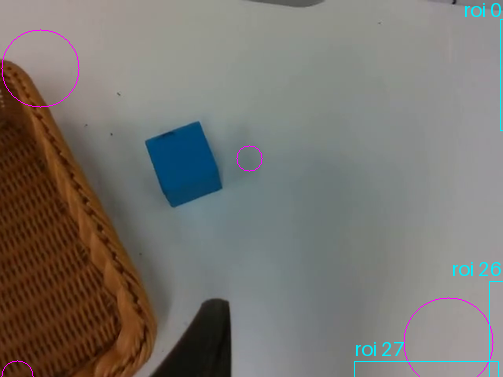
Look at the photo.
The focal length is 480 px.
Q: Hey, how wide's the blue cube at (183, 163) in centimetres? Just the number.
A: 4.9
